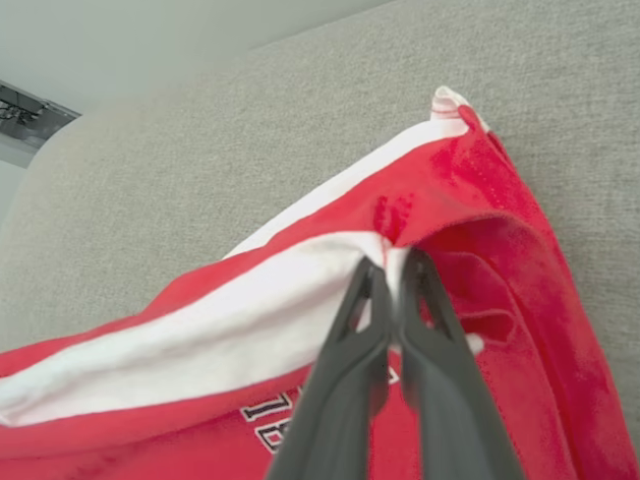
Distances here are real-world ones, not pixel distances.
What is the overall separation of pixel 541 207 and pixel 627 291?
40 millimetres

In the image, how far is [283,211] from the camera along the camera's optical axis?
25.4cm

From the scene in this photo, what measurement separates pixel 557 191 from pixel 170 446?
0.552 feet

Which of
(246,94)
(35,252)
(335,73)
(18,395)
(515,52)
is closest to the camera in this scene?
(515,52)

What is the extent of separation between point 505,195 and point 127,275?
262 millimetres

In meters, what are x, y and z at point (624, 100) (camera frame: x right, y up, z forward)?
(0.105, 0.048, 0.161)

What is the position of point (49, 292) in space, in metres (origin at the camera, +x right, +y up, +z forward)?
(-0.209, -0.041, 0.417)

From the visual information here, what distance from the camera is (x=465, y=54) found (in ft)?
0.718

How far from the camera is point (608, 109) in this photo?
0.538ft

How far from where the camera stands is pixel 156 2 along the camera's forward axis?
78.7 centimetres

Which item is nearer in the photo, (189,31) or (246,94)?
(246,94)

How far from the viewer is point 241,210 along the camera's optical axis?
0.278 m

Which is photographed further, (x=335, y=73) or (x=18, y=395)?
(x=335, y=73)

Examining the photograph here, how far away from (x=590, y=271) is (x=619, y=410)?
0.044 metres

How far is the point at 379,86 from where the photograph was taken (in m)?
0.247

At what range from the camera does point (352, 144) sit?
0.241 meters

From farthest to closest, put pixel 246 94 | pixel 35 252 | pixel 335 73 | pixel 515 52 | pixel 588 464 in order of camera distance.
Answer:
pixel 35 252 → pixel 246 94 → pixel 335 73 → pixel 515 52 → pixel 588 464

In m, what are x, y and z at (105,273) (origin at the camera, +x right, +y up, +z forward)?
(-0.144, -0.023, 0.360)

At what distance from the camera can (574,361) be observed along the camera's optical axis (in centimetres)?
12.8

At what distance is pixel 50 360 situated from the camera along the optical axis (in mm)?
222

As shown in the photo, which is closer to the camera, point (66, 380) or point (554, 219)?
point (554, 219)

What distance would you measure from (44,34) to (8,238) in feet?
1.906

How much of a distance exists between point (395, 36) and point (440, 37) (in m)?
0.030
